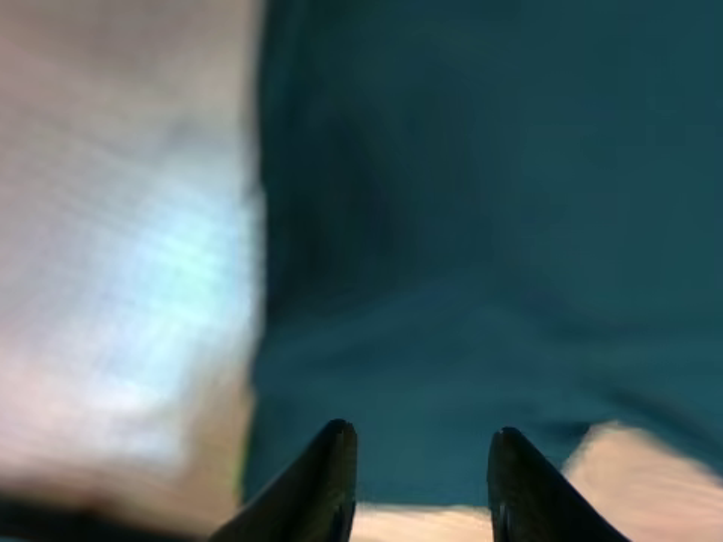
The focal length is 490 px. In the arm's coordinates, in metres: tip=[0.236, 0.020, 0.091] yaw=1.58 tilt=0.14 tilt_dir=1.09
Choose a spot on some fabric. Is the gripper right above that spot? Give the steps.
Fabric: at (583, 181)
Spot straight below the gripper: (390, 223)
Offset right in the picture ≈ 0.074 m
Offset up in the picture ≈ 0.014 m
Picture right, in the arm's axes = (cos(yaw), sin(yaw)) = (cos(1.58), sin(1.58)) = (-0.009, 1.000)
Picture up, in the arm's axes = (-sin(yaw), cos(yaw)) = (-1.000, -0.009)
Move = offset right * picture right + offset up * picture up = 0.074 * (-0.009, 1.000) + 0.014 * (-1.000, -0.009) = (-0.015, 0.074) m
New position = tip + move = (0.236, 0.020) + (-0.015, 0.074) = (0.221, 0.094) m
Distance to move = sqrt((-0.015)^2 + 0.074^2) = 0.076 m
Lined up (within 0.02 m)? 0.076 >= 0.02, so no
